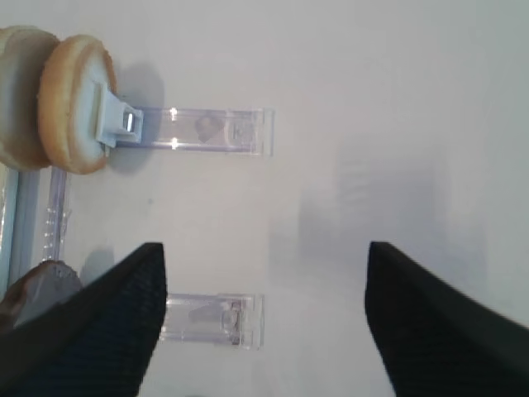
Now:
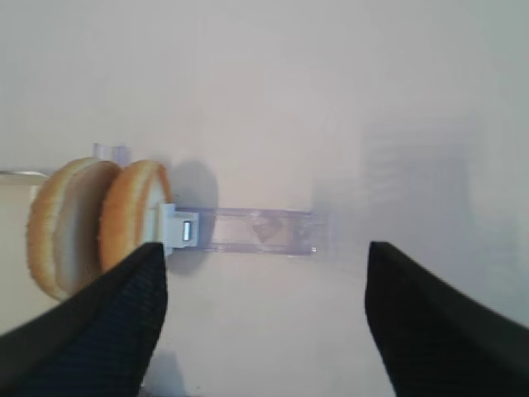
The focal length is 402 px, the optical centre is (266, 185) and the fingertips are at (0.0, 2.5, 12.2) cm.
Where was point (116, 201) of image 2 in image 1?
[55, 58]
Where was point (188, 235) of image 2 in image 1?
[130, 127]
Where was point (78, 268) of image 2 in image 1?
[15, 122]
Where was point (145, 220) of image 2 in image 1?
[83, 82]
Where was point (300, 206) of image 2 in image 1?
[243, 108]
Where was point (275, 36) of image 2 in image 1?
out of view
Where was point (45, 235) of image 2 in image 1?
out of view
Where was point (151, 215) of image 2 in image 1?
[91, 87]
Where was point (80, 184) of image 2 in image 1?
[22, 42]
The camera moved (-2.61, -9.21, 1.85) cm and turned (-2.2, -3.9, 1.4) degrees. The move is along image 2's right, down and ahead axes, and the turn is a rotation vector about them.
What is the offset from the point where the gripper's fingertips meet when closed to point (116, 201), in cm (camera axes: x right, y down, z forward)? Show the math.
Match in image 1: (55, 58)
Lens distortion: small
Without the rotation = (55, 58) rotated by (2.2, 3.9, -1.4) degrees = (83, 50)
Parallax in y = 50 − 201 = -151 px
Pixels from centre = 50 − 185 = -135 px
Depth = (focal length × move down − pixels from centre × move ahead) / parallax = (402 × (-9.21) − (-135) × 1.85) / (-151) = (-3702.42 − (-249.75)) / (-151) = -3452.67 / (-151) = 22.9 cm
Right of the camera = (x − centre x) × depth / focal length = (116 − 266) × 22.9 / 402 = -8.5 cm
Down from the camera = (y − centre y) × depth / focal length = (201 − 185) × 22.9 / 402 = 0.9 cm
Offset = (right, down, depth) − fingertips = (-8.5, 0.9, 22.9) − (0.0, 2.5, 12.2) = (-8.5, -1.6, 10.7) cm
Is that point where the fingertips would close? no
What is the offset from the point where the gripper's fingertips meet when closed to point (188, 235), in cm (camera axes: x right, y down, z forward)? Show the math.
Match in image 1: (130, 127)
Lens distortion: small
Without the rotation = (130, 127) rotated by (2.2, 3.9, -1.4) degrees = (158, 115)
Parallax in y = 115 − 235 = -120 px
Pixels from centre = 115 − 185 = -70 px
Depth = (focal length × move down − pixels from centre × move ahead) / parallax = (402 × (-9.21) − (-70) × 1.85) / (-120) = (-3702.42 − (-129.5)) / (-120) = -3572.92 / (-120) = 29.8 cm
Right of the camera = (x − centre x) × depth / focal length = (188 − 266) × 29.8 / 402 = -5.8 cm
Down from the camera = (y − centre y) × depth / focal length = (235 − 185) × 29.8 / 402 = 3.7 cm
Offset = (right, down, depth) − fingertips = (-5.8, 3.7, 29.8) − (0.0, 2.5, 12.2) = (-5.8, 1.2, 17.6) cm
Is that point where the fingertips would close? no
